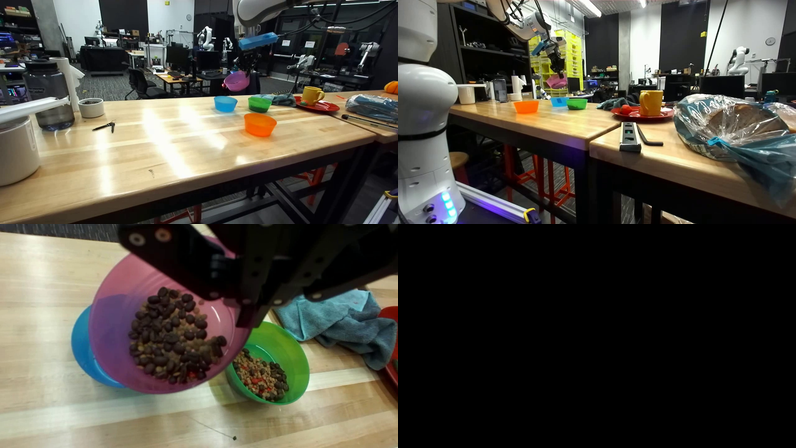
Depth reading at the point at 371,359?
Approximately 45.0 cm.

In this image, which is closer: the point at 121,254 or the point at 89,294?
It looks like the point at 89,294 is nearer.

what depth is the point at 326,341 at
Roughly 44.2 cm.

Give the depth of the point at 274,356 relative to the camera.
38.2 cm or so.

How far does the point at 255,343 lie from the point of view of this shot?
38.6 cm or so.

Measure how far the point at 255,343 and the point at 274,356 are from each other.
roughly 3.8 cm

